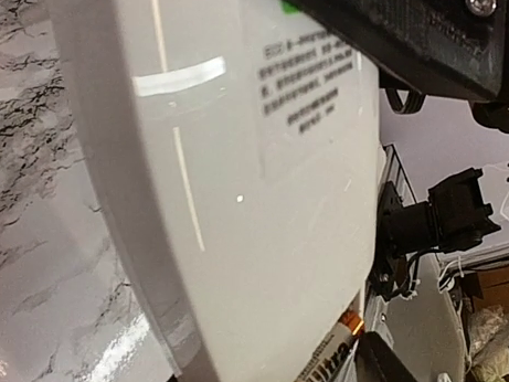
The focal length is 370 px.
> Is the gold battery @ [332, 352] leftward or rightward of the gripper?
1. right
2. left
1
